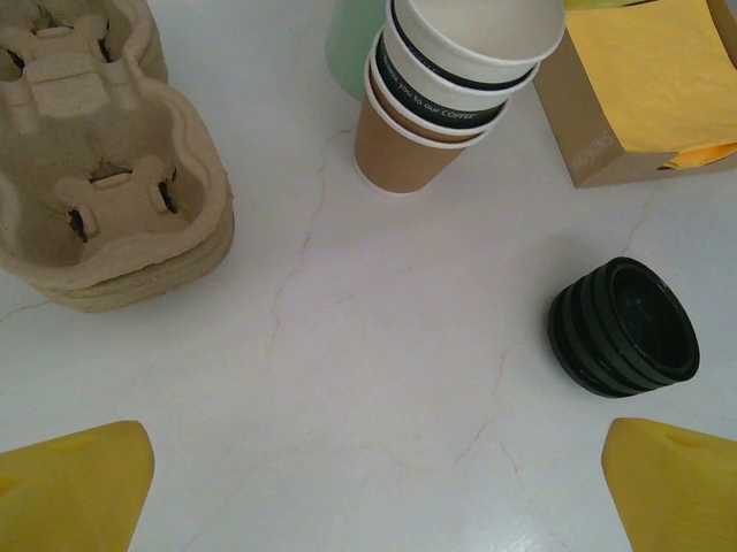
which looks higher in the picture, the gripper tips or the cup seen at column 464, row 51 In the picture, the cup seen at column 464, row 51 appears higher than the gripper tips.
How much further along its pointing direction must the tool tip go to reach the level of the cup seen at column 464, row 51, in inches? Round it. About 6 inches.
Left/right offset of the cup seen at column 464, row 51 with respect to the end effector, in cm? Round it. Close to 4 centimeters to the right.
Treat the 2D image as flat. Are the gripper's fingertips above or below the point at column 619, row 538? The gripper's fingertips appear above the point at column 619, row 538 in the 2D image.
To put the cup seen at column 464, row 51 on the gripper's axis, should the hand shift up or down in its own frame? Move up.
